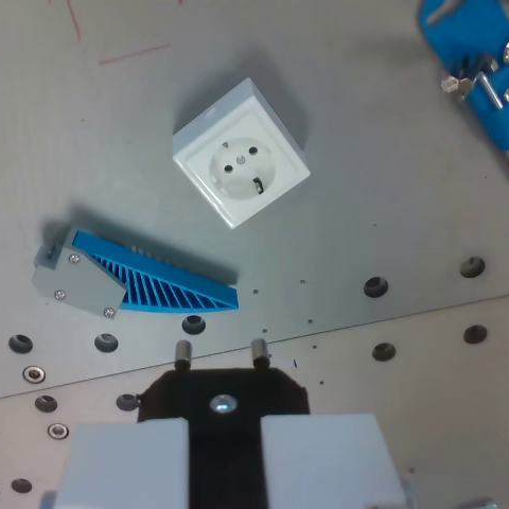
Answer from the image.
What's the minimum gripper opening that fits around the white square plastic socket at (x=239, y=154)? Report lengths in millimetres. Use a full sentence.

The white square plastic socket at (x=239, y=154) is approximately 61 millimetres in width.

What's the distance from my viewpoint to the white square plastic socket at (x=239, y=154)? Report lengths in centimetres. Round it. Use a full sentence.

From the lens, the white square plastic socket at (x=239, y=154) is about 39 centimetres away.

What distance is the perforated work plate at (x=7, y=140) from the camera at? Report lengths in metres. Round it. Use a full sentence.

The perforated work plate at (x=7, y=140) has a depth from the camera of 0.42 metres.

